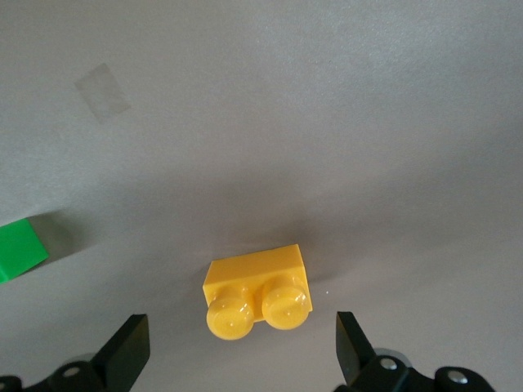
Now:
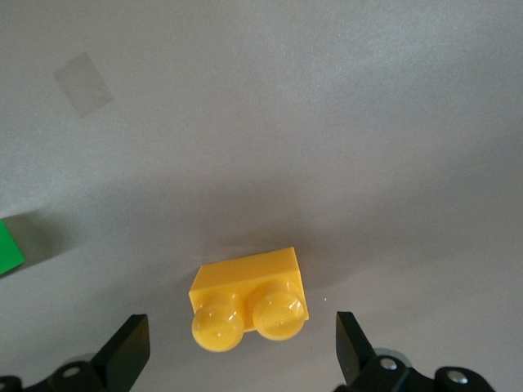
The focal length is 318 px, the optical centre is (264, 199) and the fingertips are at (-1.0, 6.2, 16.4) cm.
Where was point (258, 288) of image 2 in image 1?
[266, 282]
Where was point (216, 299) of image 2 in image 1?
[228, 292]
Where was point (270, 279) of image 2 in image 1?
[277, 274]
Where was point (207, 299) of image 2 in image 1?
[219, 292]
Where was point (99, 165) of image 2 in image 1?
[117, 168]
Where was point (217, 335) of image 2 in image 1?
[230, 325]
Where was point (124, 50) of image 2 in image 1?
[141, 61]
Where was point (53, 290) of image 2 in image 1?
[74, 283]
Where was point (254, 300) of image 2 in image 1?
[263, 293]
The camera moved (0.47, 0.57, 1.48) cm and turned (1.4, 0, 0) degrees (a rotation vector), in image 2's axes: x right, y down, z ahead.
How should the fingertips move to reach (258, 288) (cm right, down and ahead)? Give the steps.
Match in image 1: (266, 282)
Lens distortion: small
Without the rotation = (266, 282) rotated by (-1.4, 0, 0) degrees = (266, 290)
Parallax in x = 266 − 258 = 8 px, too small to triangulate
Depth ≈ 17.3 cm
Right of the camera = (x − centre x) × depth / focal length = (258 − 264) × 17.3 / 318 = -0.3 cm
Down from the camera = (y − centre y) × depth / focal length = (288 − 199) × 17.3 / 318 = 4.8 cm
Offset = (right, down, depth) − fingertips = (-0.3, 4.8, 17.3) − (-1.0, 6.2, 16.4) = (0.7, -1.4, 0.9) cm
Would the fingertips close on that exact spot? maybe
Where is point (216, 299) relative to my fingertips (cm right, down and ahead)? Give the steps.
Match in image 1: (228, 292)
Lens distortion: small
Without the rotation = (228, 292) rotated by (-1.4, 0, 0) degrees = (228, 300)
Parallax in x = 228 − 216 = 12 px
Pixels from centre = 228 − 264 = -36 px
Depth = (focal length × move right − pixels from centre × move ahead) / parallax = (318 × 0.47 − (-36) × 1.48) / 12 = (149.46 − (-53.28)) / 12 = 202.74 / 12 = 16.9 cm
Right of the camera = (x − centre x) × depth / focal length = (216 − 264) × 16.9 / 318 = -2.6 cm
Down from the camera = (y − centre y) × depth / focal length = (299 − 199) × 16.9 / 318 = 5.3 cm
Offset = (right, down, depth) − fingertips = (-2.6, 5.3, 16.9) − (-1.0, 6.2, 16.4) = (-1.6, -0.9, 0.5) cm
Would the fingertips close on that exact spot? yes
